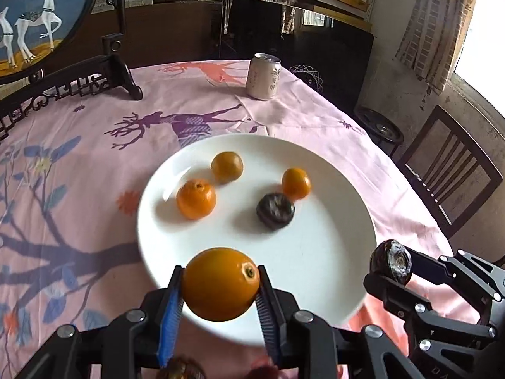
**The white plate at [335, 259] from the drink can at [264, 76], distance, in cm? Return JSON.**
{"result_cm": 35.7}

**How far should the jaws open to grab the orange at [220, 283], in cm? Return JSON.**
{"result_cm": 3.4}

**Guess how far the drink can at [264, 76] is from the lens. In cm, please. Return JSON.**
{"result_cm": 40.3}

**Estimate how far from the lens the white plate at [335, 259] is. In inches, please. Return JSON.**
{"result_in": 9.2}

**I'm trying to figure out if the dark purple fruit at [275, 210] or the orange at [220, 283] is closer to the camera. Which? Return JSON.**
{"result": "orange"}

